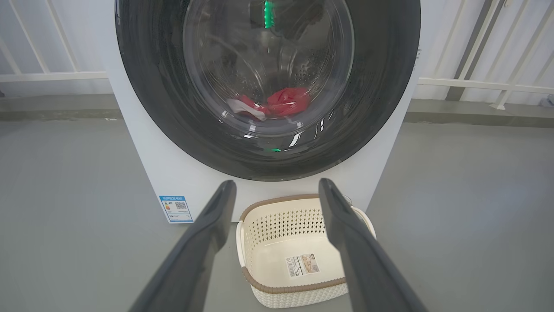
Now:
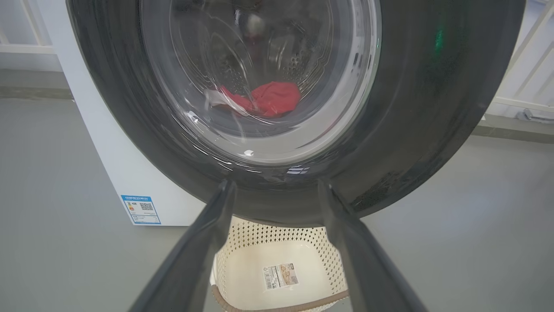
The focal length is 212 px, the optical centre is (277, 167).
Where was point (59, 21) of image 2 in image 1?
[110, 52]
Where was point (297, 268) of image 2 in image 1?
[317, 257]
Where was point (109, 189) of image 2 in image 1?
[145, 194]
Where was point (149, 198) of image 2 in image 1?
[183, 197]
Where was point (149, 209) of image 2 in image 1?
[183, 207]
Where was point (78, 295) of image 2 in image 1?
[125, 284]
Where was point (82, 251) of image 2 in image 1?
[126, 247]
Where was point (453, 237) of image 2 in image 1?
[474, 226]
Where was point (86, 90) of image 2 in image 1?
[131, 106]
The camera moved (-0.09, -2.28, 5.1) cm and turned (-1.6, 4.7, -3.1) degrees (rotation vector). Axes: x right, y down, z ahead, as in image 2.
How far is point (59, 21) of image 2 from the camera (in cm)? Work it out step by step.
In image 1: (110, 52)
Lens distortion: too large to triangulate
Depth by eye ≈ 27.4 cm
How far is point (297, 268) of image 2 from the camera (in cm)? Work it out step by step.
In image 1: (317, 257)
Lens distortion: small
With the camera's turn undone = (317, 257) rotated by (1.6, -4.7, 3.1) degrees = (294, 251)
Parallax in y = 251 - 268 = -17 px
Pixels from centre = 251 - 167 = 84 px
Depth = (focal length * move down - pixels from centre * move ahead) / parallax = (212 * (-2.28) - 84 * 5.1) / (-17) = (-483.36 - 428.4) / (-17) = -911.76 / (-17) = 53.6 cm
